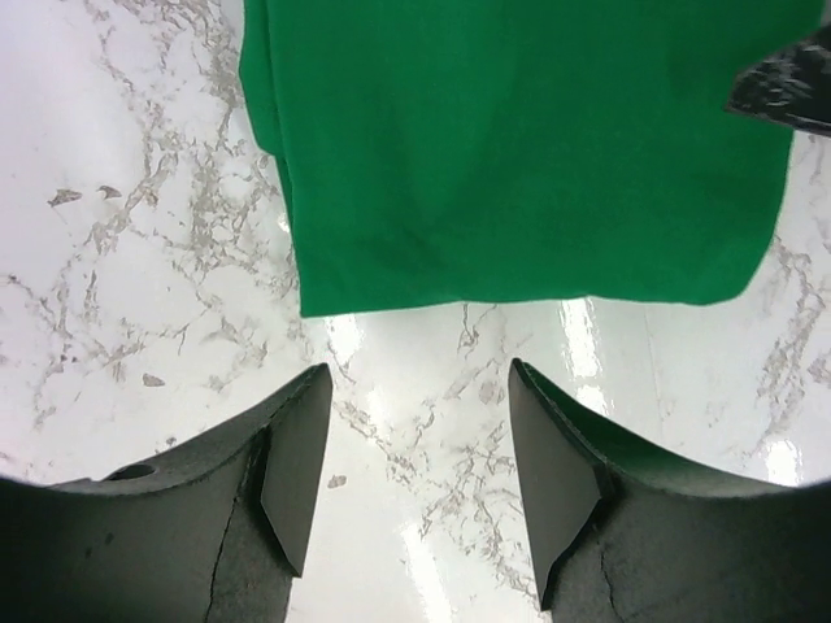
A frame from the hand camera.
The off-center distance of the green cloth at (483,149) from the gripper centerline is 2.5 cm right.
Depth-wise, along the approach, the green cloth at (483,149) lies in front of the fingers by 9.3 cm.
